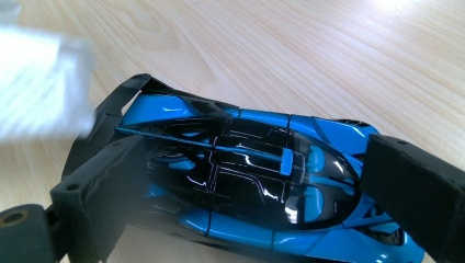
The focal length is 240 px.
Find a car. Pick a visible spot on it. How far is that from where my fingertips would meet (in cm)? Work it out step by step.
Where the fingertips would meet: pixel (250, 149), depth ≈ 11.2 cm
Car: pixel (253, 171), depth ≈ 8.9 cm
Forward = object depth − fingertip depth = 8.9 − 11.2 = -2.3 cm
Right of the fingertips ≈ -0.1 cm
Down from the fingertips ≈ 0.6 cm
Distance = √(forward² + right² + down²) = √((-2.3)² + (-0.1)² + 0.6²) = 2.4 cm
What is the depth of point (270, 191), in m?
0.087
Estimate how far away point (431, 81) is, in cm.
15.7
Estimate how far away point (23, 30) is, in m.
0.206
